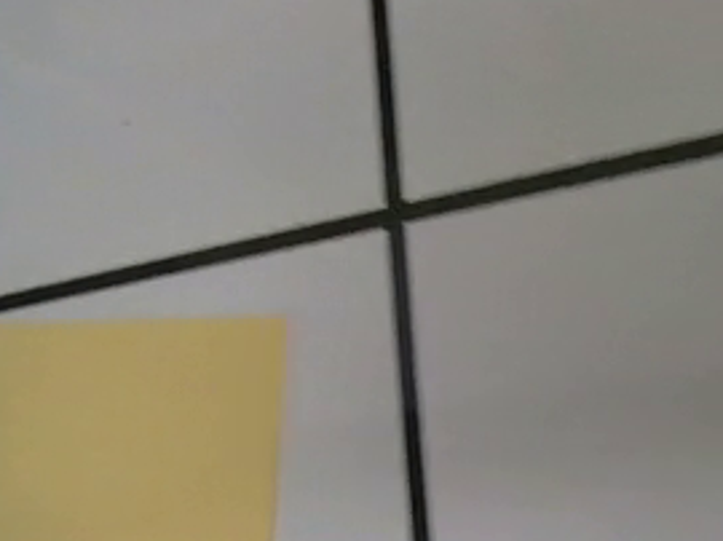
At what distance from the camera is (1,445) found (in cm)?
21.9

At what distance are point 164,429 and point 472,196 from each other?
0.239 feet

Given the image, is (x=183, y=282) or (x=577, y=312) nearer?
(x=577, y=312)

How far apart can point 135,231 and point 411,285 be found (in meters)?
0.062

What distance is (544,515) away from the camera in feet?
0.540

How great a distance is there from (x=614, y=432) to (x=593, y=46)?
6.5cm

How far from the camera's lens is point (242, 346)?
198mm

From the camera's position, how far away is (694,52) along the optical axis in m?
0.171

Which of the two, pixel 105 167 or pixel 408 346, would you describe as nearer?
pixel 408 346

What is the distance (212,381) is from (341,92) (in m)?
0.058

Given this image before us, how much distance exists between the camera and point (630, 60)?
17.6 centimetres

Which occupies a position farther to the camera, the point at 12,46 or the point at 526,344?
the point at 12,46

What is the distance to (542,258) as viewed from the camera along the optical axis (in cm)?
17.5

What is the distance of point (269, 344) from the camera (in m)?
0.196

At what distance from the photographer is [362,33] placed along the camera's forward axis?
0.202 m

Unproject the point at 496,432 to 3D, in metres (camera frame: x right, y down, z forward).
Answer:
(0.022, 0.027, 0.172)

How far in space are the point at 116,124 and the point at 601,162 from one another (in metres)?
0.102

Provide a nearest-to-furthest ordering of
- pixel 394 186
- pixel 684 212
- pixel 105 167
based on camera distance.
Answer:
1. pixel 684 212
2. pixel 394 186
3. pixel 105 167

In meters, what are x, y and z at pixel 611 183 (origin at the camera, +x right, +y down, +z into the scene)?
(0.041, -0.014, 0.172)

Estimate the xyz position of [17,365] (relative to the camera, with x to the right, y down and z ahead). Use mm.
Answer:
(-69, 20, 222)

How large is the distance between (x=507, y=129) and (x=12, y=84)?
0.377 feet

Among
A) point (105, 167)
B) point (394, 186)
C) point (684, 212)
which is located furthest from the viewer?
point (105, 167)

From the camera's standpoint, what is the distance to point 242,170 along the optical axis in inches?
8.16
